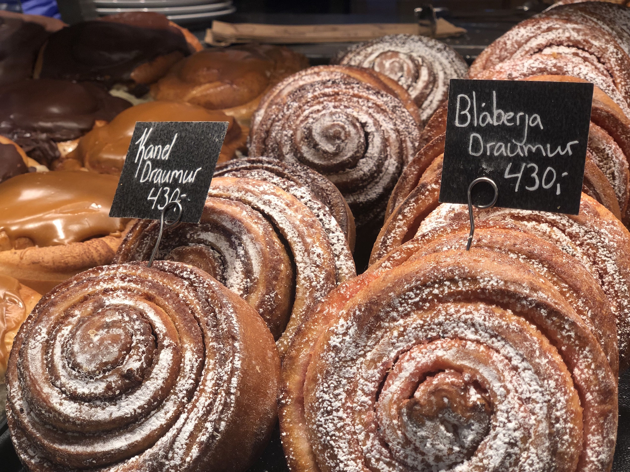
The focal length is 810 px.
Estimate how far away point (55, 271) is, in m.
0.53
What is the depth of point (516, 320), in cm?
36.1
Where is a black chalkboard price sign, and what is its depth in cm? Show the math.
Location: (517, 143)
Edge pixels: (445, 145), (588, 140)
Size in pixels = sqrt((588 - 445)^2 + (145 - 140)^2) = 143 px
Real size ≈ 7.0 cm
Depth = focal length * real size / size in pixels = 810 * 7.0 / 143 = 39.7 cm
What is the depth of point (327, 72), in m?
0.59
